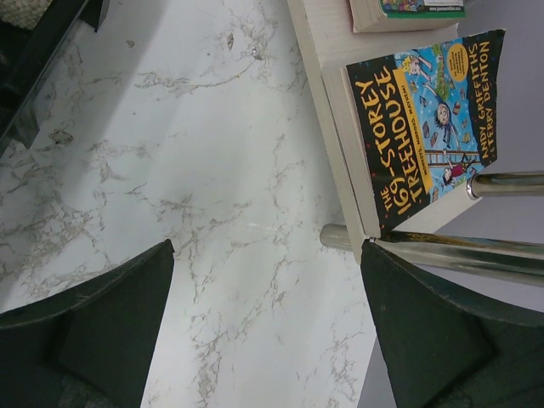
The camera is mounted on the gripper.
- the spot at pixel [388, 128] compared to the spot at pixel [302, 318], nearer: the spot at pixel [388, 128]
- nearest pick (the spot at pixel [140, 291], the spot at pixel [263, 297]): the spot at pixel [140, 291]
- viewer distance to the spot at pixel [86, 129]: 22 centimeters
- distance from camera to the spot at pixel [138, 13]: 24 centimeters
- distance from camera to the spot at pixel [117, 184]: 23 centimeters
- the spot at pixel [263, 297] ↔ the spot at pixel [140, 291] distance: 20 centimeters
